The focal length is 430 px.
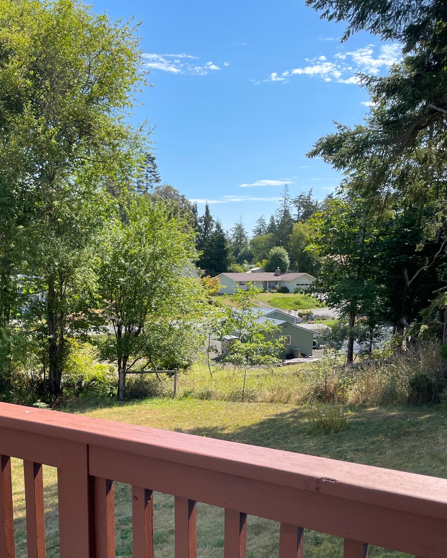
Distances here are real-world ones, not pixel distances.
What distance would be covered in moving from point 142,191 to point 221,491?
180 ft

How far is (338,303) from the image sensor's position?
61.3 ft

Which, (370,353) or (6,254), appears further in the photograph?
(370,353)

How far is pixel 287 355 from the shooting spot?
1093 inches

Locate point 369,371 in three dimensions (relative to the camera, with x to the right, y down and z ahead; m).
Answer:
(3.15, 1.99, 9.30)

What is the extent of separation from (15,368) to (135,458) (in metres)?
13.4

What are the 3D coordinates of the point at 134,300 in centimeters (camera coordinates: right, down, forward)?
(-286, 71, 1390)

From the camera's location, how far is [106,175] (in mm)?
13547

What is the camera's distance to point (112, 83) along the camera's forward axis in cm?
1298

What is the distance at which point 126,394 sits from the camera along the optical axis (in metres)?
14.3

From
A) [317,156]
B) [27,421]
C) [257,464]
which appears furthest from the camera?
[317,156]

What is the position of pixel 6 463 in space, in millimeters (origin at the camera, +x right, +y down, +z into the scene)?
(-696, 590, 1383)

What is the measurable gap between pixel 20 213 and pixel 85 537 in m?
11.6

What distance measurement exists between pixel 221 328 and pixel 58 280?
5924 millimetres

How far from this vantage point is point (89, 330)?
1382 cm

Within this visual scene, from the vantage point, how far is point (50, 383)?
13.6m

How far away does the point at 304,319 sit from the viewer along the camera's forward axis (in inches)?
1636

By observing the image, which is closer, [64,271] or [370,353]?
[64,271]

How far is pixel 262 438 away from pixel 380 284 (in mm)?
12312

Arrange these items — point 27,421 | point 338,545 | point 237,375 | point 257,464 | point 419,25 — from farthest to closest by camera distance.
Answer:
1. point 237,375
2. point 419,25
3. point 338,545
4. point 27,421
5. point 257,464

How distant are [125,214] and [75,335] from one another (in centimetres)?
518

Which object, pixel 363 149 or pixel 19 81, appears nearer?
pixel 363 149

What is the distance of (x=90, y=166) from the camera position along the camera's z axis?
13148 millimetres
